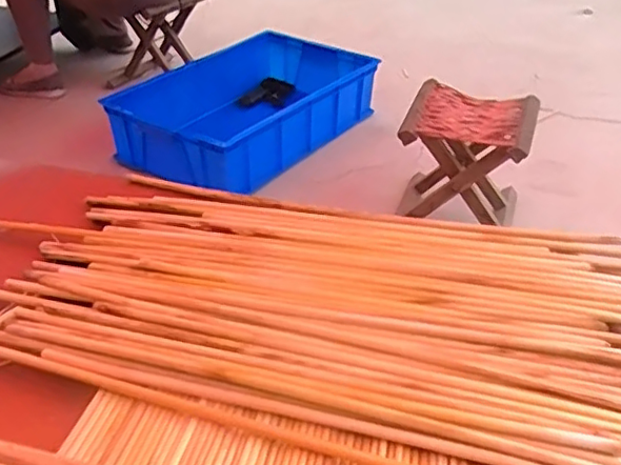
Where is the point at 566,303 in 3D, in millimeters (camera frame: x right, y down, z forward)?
(229, 64, 556)

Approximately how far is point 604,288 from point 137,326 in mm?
418

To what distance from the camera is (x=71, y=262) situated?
62.3cm

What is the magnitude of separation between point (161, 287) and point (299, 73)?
1.469 meters

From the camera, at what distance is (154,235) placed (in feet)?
2.150

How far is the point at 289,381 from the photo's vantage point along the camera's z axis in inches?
18.88

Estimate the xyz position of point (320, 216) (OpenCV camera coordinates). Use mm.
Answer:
(11, -18, 678)

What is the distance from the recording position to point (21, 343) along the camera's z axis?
1.730ft

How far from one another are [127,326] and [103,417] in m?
0.079

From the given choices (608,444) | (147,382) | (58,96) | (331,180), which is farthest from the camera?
(58,96)

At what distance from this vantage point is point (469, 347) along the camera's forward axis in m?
0.509

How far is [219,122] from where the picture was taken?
1862 millimetres

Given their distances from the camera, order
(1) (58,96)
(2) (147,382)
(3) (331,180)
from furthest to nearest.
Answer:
(1) (58,96)
(3) (331,180)
(2) (147,382)

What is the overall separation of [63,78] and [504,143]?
1441mm

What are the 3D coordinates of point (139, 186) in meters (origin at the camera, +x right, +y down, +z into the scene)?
(-0.209, -0.056, 0.758)

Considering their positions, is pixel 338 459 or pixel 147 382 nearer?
pixel 338 459

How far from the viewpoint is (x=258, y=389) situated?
0.477 metres

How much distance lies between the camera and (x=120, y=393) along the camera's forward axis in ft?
1.588

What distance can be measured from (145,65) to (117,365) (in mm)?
1698

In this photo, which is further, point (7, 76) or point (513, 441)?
point (7, 76)

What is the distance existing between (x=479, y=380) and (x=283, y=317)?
171mm

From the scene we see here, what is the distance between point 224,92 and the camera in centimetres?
185.0

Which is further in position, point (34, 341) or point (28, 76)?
point (28, 76)
